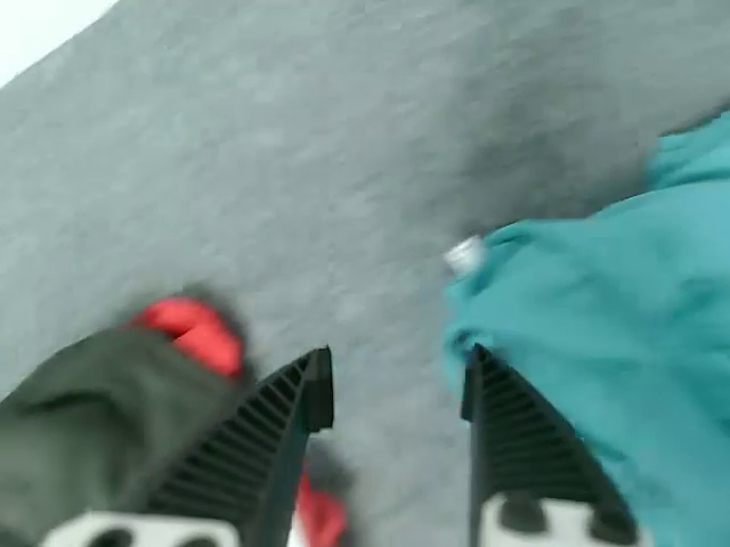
Input: closest to cam between pixel [87, 435] and pixel [256, 409]?
Output: pixel [256, 409]
Input: Which one is more distant from the lens: pixel [300, 143] or pixel [249, 501]?
Output: pixel [300, 143]
Input: please estimate depth for the red shirt seen at [184, 325]
Output: approximately 24.2 centimetres
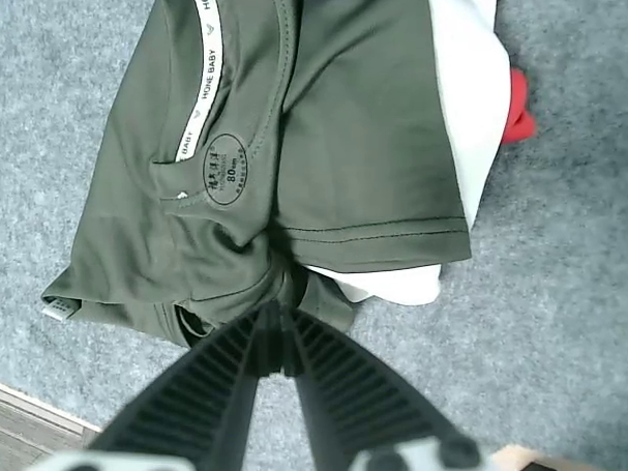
Input: closest to cam between pixel [132, 268] and the white shirt seen at [467, 78]?
Output: the white shirt seen at [467, 78]
Input: Which one is more distant from the lens: pixel [491, 305] or the dark olive shirt seen at [290, 141]?
Output: pixel [491, 305]
Input: please estimate depth for pixel [580, 386]
Output: approximately 22.5 centimetres
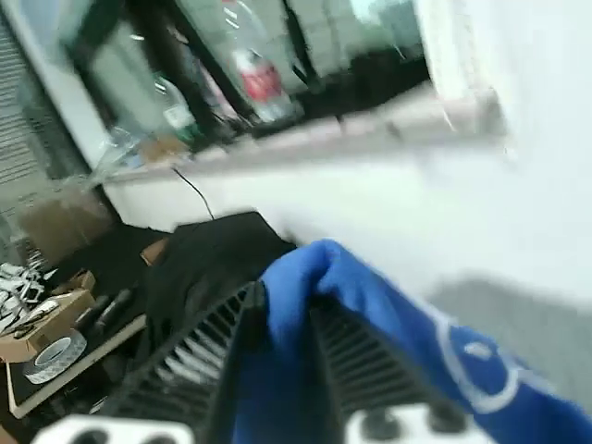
Input: closest to cam between pixel [347, 370] and pixel [286, 382]?
Output: pixel [347, 370]
Input: please estimate depth for pixel [207, 405]
Output: approximately 8.4 centimetres
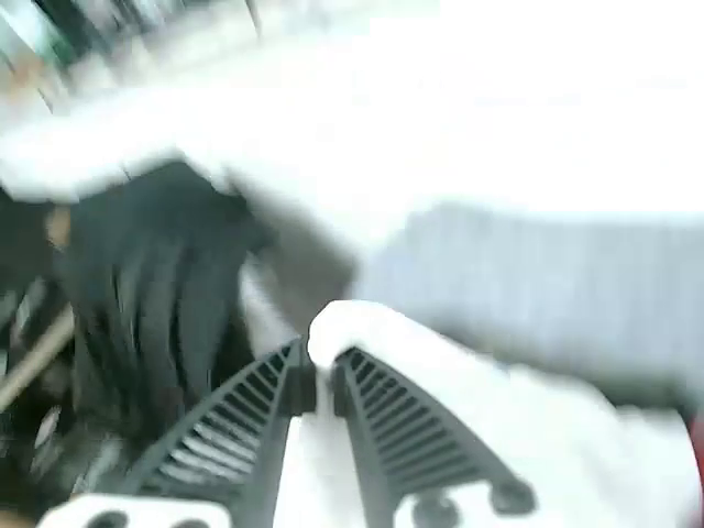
Input: please estimate depth for pixel [404, 399]
Output: approximately 10.3 centimetres
